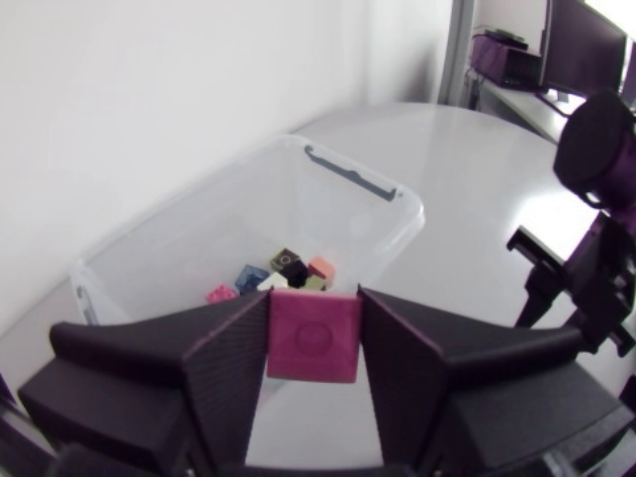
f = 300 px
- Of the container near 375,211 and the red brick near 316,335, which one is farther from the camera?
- the container
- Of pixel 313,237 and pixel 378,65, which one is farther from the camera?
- pixel 378,65
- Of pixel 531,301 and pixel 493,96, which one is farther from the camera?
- pixel 493,96
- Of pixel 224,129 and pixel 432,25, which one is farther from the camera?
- pixel 432,25
